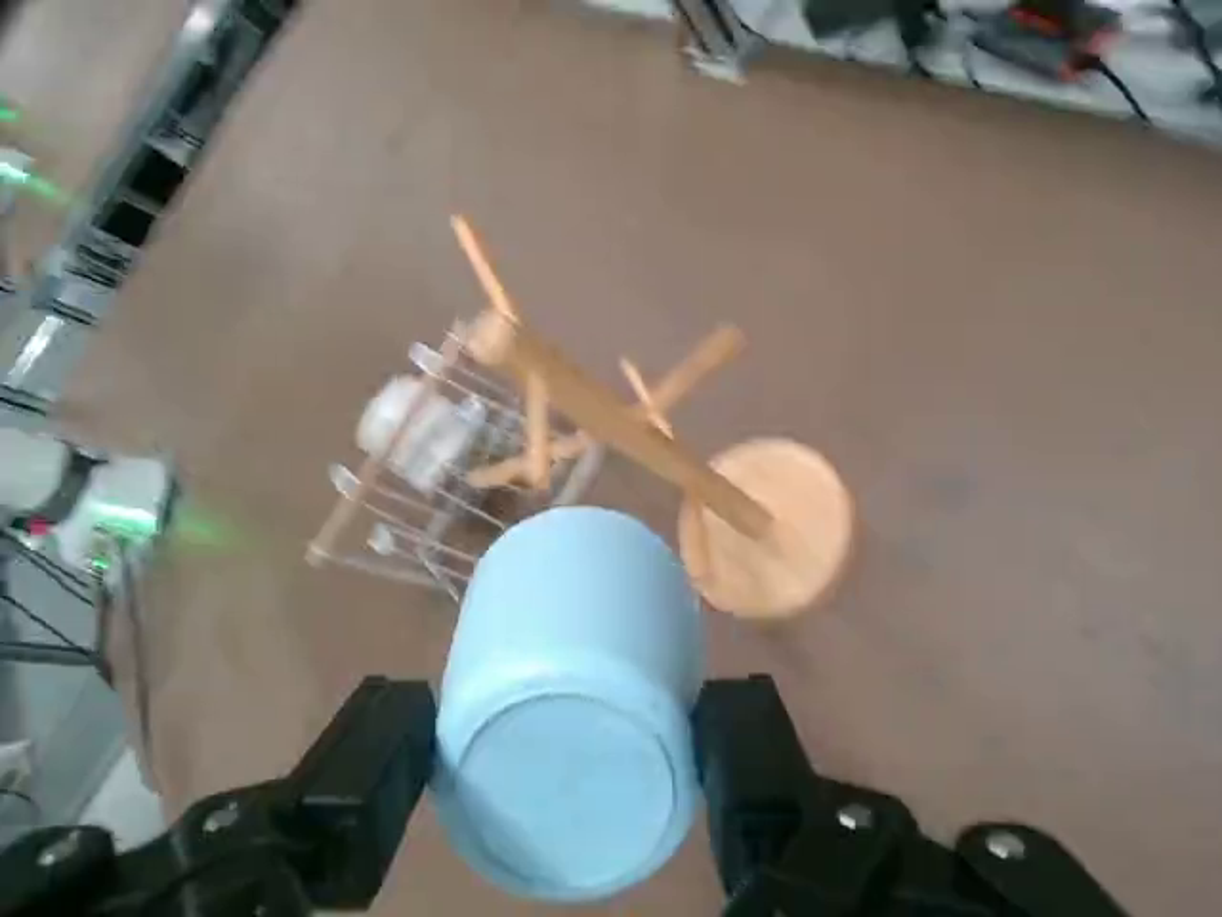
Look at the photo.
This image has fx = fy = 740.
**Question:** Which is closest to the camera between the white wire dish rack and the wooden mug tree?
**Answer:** wooden mug tree

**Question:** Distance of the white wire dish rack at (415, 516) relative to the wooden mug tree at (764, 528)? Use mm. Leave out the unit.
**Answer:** 431

